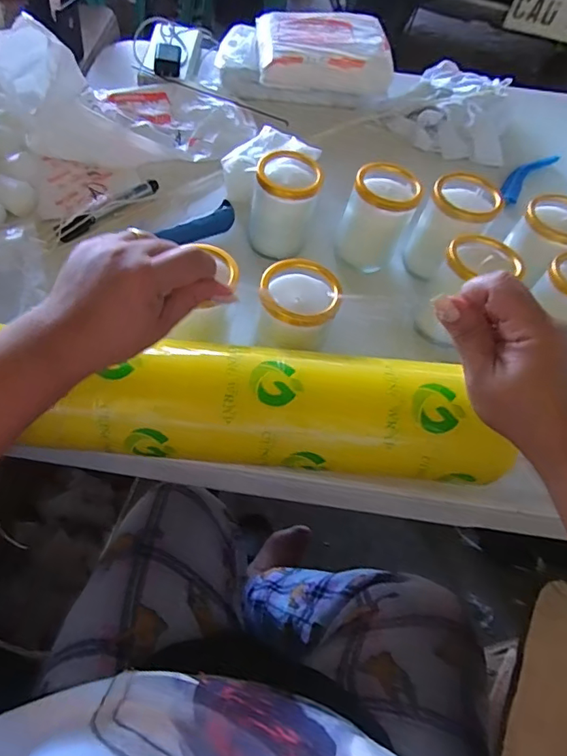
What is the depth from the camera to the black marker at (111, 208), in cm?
57.7
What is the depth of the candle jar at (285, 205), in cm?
53.2
